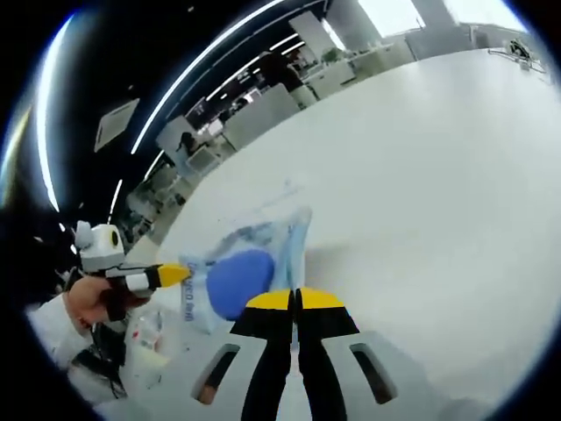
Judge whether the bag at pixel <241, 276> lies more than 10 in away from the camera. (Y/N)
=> N.
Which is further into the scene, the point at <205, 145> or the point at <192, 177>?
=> The point at <192, 177>.
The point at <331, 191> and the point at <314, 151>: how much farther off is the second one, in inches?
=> 4.9 in.
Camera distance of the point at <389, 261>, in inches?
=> 5.6 in.
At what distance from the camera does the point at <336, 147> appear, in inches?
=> 13.3 in.
